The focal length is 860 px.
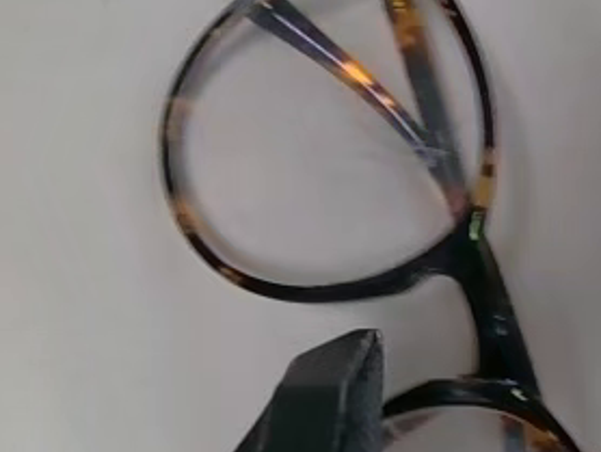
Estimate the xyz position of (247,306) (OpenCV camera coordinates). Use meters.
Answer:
(-0.007, 0.012, 0.128)

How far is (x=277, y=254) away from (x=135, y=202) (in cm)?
2.2

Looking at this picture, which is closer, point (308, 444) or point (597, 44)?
point (308, 444)

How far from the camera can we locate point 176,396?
12.2cm

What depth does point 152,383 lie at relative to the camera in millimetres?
123

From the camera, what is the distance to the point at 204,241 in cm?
13.1

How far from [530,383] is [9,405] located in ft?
0.246

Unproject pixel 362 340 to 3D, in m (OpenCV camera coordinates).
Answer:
(0.007, 0.013, 0.093)

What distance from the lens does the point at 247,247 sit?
131 mm

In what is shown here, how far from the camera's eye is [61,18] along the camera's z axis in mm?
139

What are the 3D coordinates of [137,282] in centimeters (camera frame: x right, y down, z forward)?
(-2.3, 0.8, 12.7)

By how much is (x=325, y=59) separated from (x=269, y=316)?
0.044 metres

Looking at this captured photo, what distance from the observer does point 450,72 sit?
146mm

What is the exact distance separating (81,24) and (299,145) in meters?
0.038

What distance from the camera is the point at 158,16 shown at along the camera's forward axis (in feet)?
0.465

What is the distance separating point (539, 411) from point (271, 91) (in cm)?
6.6

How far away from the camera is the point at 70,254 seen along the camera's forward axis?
127 millimetres

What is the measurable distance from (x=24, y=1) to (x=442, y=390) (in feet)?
0.287

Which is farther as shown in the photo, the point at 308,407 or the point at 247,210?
the point at 247,210

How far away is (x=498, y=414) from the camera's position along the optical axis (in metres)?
0.127

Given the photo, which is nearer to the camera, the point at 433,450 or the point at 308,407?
the point at 308,407
